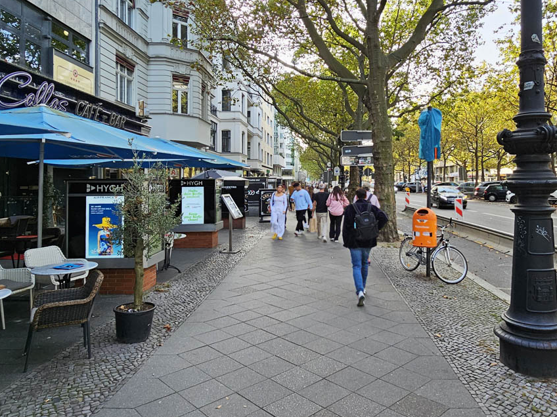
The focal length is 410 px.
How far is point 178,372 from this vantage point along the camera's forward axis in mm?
4135

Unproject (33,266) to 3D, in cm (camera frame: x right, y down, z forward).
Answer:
(-318, 76, 601)

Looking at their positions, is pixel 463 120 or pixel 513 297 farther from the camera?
pixel 463 120

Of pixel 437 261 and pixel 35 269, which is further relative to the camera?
pixel 437 261

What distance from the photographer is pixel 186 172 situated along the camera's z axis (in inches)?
1085

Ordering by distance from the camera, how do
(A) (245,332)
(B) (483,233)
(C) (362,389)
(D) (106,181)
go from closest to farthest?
(C) (362,389) < (A) (245,332) < (D) (106,181) < (B) (483,233)

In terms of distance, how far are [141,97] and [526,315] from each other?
21000 mm

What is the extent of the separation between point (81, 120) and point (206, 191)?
4818mm

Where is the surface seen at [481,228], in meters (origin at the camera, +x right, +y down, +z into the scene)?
(6.70, 0.65, 12.66)

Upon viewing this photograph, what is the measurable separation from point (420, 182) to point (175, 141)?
1705 inches

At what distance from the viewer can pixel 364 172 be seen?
33.4m

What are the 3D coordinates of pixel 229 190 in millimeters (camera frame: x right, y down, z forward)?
(-1880, -768, 17446)

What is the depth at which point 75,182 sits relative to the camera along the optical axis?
7284 mm

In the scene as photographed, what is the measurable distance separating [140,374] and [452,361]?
3.07m

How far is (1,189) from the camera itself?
1363 cm

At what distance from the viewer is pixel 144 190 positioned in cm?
505

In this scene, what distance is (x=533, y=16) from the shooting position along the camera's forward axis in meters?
3.72

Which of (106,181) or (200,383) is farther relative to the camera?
(106,181)

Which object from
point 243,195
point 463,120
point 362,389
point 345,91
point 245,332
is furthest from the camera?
point 463,120

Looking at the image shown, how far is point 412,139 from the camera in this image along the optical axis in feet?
180

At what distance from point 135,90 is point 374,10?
13.3m

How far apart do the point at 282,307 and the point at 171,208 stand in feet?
6.98

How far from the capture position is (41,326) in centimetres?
445
